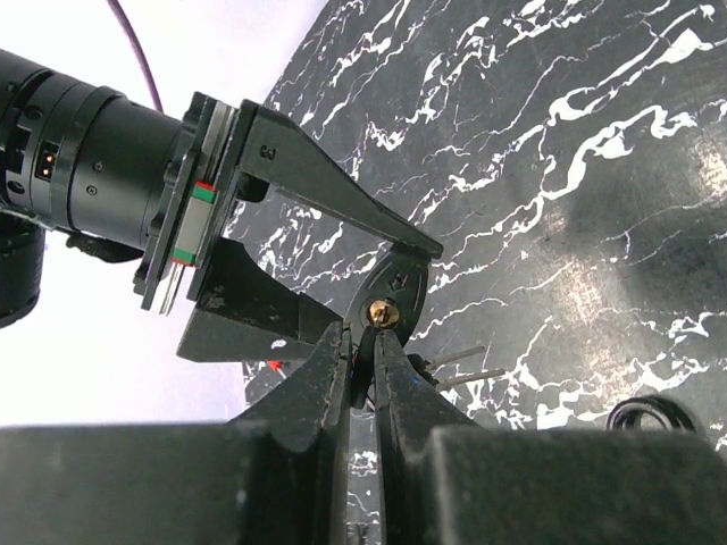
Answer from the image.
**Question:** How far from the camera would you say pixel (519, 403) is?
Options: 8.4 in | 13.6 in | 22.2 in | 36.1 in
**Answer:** 13.6 in

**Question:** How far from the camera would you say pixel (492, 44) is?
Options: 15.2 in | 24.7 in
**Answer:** 15.2 in

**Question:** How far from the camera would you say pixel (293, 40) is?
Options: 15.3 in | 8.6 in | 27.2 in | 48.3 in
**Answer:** 27.2 in

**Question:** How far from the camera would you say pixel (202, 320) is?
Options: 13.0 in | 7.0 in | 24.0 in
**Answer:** 7.0 in

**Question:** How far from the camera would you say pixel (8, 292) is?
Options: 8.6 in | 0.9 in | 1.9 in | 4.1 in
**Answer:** 8.6 in

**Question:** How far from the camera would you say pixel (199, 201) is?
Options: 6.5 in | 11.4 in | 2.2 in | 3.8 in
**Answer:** 6.5 in

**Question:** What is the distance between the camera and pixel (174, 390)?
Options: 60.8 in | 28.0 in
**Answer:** 28.0 in

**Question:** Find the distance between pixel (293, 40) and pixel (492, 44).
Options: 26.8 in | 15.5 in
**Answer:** 15.5 in

